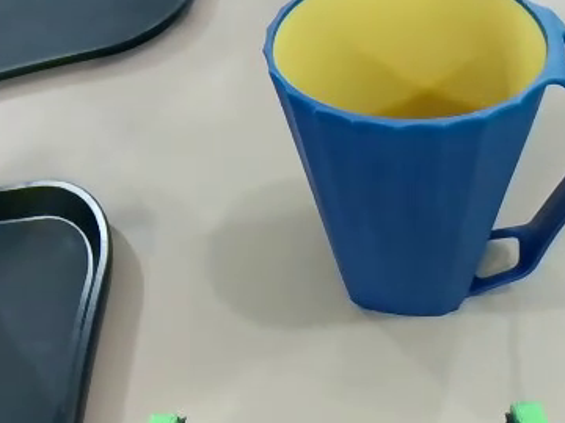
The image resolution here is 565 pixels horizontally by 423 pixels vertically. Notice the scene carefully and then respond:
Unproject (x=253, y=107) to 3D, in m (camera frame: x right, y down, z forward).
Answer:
(-0.017, -0.058, 0.315)

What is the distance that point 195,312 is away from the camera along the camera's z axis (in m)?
0.241

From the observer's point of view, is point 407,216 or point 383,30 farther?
point 383,30

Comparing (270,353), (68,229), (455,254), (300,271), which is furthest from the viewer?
(68,229)

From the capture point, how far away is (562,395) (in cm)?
18.9

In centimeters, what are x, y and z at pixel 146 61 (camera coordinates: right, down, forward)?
(-9.1, -10.0, 36.3)

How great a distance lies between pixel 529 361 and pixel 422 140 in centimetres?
12.2

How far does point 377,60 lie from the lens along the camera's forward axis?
191 millimetres

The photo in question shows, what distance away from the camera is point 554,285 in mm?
218

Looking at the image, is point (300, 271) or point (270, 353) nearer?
point (270, 353)

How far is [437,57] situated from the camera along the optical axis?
186 millimetres

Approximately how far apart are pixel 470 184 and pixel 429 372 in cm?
9.4

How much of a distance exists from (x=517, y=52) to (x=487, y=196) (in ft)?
0.150

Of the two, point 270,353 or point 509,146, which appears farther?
point 270,353

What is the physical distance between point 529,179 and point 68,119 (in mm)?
274

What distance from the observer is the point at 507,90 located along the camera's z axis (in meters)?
0.169

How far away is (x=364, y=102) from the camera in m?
0.198

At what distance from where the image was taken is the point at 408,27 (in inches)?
7.14

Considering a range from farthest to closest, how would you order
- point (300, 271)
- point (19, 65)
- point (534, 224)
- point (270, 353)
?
point (19, 65) → point (300, 271) → point (270, 353) → point (534, 224)

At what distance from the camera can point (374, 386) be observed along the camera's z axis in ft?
0.681

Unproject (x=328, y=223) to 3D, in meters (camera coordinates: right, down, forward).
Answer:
(0.015, 0.004, 0.187)

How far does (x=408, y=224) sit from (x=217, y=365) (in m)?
0.107

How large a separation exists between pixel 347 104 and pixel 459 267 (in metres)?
0.068
